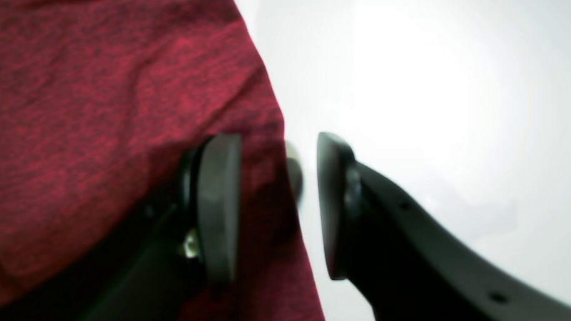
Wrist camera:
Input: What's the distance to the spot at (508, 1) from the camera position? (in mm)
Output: The spot at (508, 1) appears at a camera distance of 113 mm.
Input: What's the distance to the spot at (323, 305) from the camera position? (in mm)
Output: The spot at (323, 305) appears at a camera distance of 126 mm.
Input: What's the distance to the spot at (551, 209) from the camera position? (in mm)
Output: The spot at (551, 209) appears at a camera distance of 133 mm.
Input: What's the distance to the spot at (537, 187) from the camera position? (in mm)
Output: The spot at (537, 187) appears at a camera distance of 130 mm.
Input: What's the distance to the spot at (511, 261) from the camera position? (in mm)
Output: The spot at (511, 261) appears at a camera distance of 136 mm.
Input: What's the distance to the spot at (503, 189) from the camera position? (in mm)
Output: The spot at (503, 189) appears at a camera distance of 128 mm.
